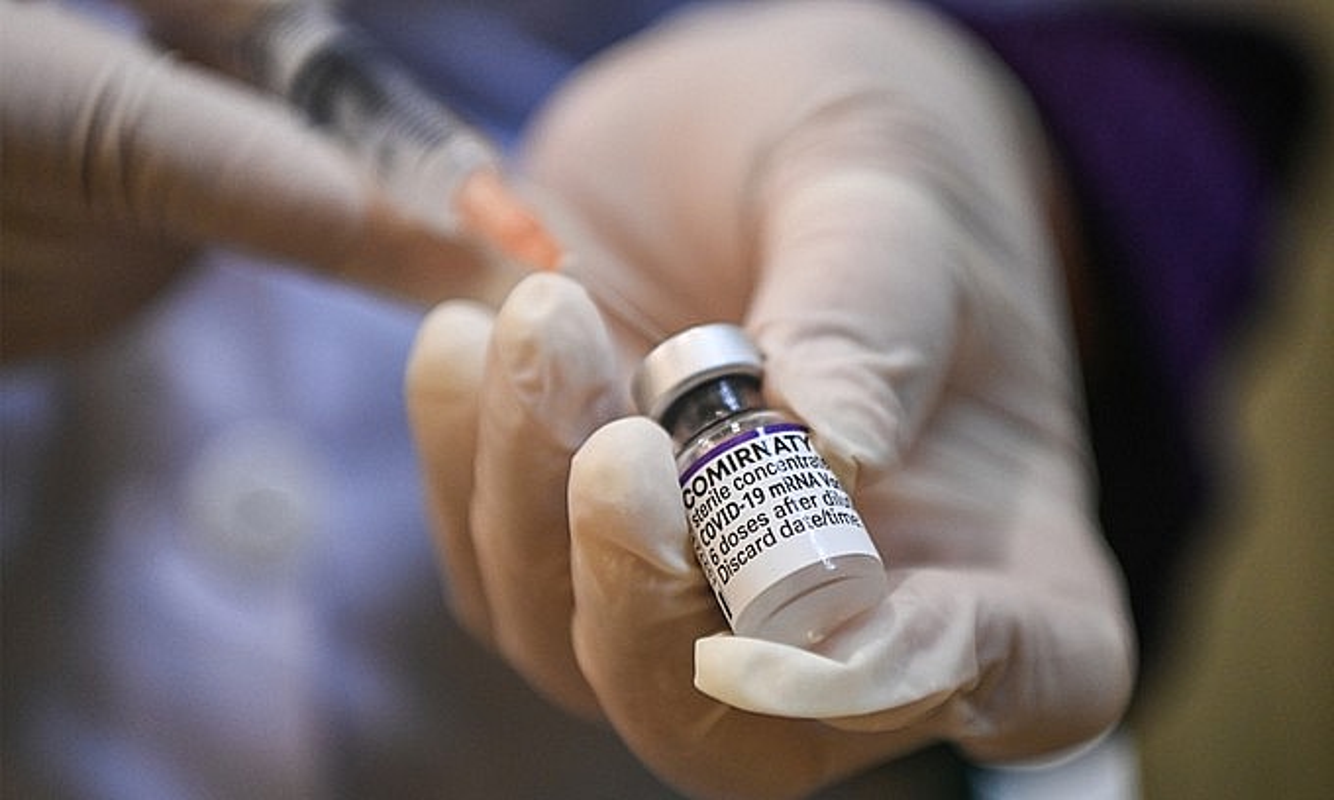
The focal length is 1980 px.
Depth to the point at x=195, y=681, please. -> Approximately 26.0 centimeters
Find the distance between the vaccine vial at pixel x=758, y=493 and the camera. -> Approximately 19.5 centimeters
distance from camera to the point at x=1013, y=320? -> Approximately 27.3 centimeters
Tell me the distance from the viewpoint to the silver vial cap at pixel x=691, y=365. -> Approximately 21.1 centimeters
